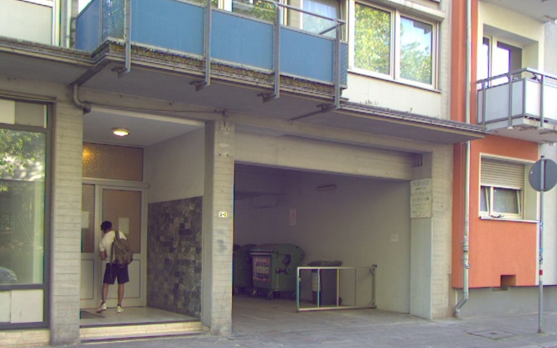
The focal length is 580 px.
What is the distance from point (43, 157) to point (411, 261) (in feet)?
26.5

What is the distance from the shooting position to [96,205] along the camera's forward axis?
10.7 meters

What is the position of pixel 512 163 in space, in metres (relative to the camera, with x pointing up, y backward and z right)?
(0.19, -14.65, 5.47)

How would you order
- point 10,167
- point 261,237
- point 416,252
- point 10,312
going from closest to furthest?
point 10,312, point 10,167, point 416,252, point 261,237

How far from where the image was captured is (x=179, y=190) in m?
10.3

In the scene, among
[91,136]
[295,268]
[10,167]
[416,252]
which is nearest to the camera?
[10,167]

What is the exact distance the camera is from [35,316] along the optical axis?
7624 mm

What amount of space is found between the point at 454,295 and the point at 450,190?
2.16m

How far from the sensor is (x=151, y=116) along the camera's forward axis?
927 cm

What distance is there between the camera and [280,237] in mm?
16676

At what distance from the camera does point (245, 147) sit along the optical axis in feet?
34.4

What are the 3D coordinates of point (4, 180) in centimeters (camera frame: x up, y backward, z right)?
(-10, -1029, -504)

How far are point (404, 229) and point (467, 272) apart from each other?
1571 millimetres

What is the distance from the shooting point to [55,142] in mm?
7908

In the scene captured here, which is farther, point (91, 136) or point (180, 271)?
point (91, 136)

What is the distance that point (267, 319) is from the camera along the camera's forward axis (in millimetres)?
10382

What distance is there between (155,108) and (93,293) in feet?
12.6

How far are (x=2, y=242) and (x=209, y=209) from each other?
166 inches

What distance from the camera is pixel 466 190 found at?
42.8ft

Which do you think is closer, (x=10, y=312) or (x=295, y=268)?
(x=10, y=312)

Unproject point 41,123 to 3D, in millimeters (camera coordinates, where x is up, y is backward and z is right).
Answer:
(687, -7940, -3309)

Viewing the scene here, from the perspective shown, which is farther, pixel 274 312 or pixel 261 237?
pixel 261 237

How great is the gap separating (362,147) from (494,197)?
3.98m
